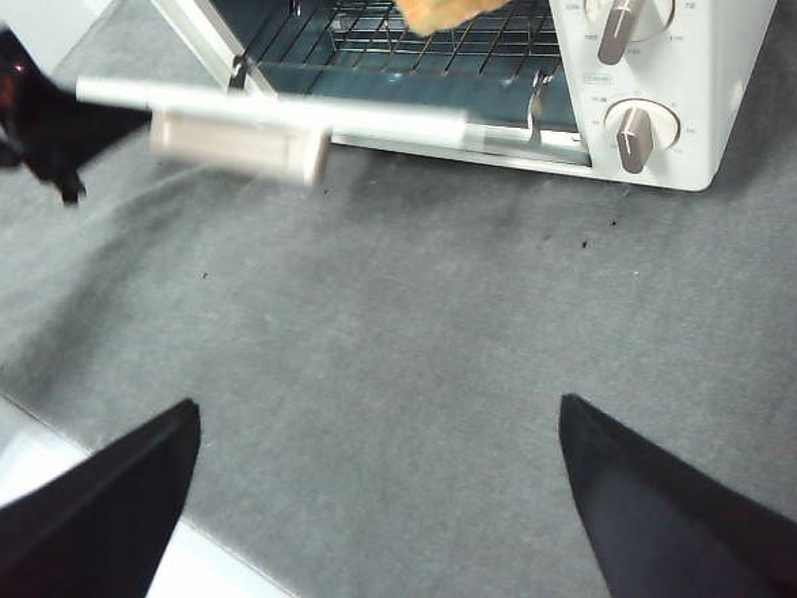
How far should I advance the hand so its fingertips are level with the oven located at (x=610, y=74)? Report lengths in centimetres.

Counting only the direction the gripper points, the oven located at (x=610, y=74) is ahead of the jaw tips by 20.5 cm.

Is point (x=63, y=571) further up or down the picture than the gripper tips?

In the picture, point (x=63, y=571) appears further down.

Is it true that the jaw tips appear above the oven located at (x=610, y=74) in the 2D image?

No.

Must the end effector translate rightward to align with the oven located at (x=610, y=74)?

Yes.

